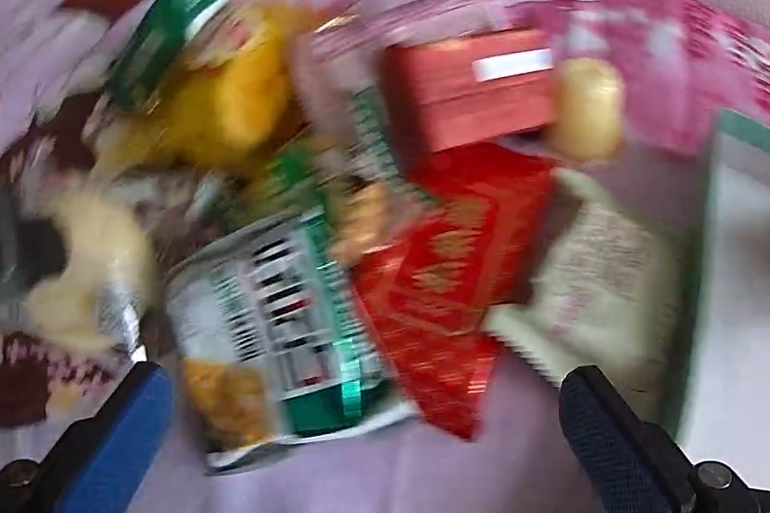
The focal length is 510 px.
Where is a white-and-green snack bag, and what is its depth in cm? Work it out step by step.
Location: (278, 336)
Endpoints: (247, 225), (311, 442)
Apparent span = sqrt((311 - 247)**2 + (442 - 225)**2) = 226 px
Real span ~ 6.1 cm
Depth = focal length * real span / apparent span = 510 * 6.1 / 226 = 13.8 cm
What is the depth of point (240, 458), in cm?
13.4
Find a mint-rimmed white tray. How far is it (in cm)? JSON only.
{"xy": [708, 286], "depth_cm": 13.6}
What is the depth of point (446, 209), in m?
0.184
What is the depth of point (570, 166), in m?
0.203
